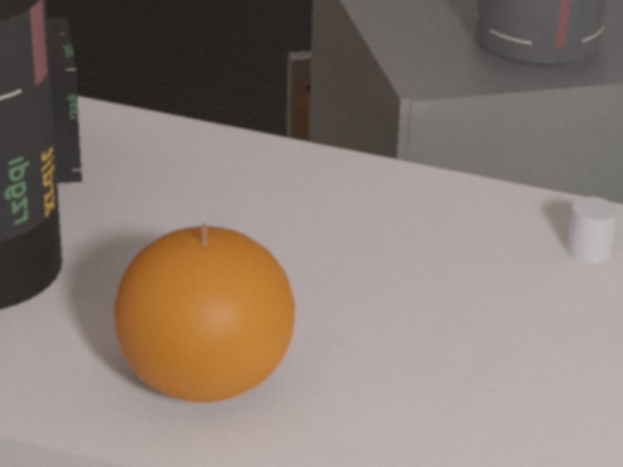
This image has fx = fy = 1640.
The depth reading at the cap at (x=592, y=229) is 86.6 centimetres.
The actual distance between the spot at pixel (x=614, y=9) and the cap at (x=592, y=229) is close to 28.0 centimetres.
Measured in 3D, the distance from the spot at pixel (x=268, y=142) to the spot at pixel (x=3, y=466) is 29.9 centimetres.
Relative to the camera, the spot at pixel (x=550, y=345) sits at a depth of 81.5 centimetres.
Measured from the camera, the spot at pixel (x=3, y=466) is 75.6 centimetres away.
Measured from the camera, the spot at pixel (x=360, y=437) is 75.0 centimetres away.
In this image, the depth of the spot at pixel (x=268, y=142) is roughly 98.0 centimetres.
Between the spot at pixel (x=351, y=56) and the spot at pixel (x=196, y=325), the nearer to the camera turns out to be the spot at pixel (x=196, y=325).
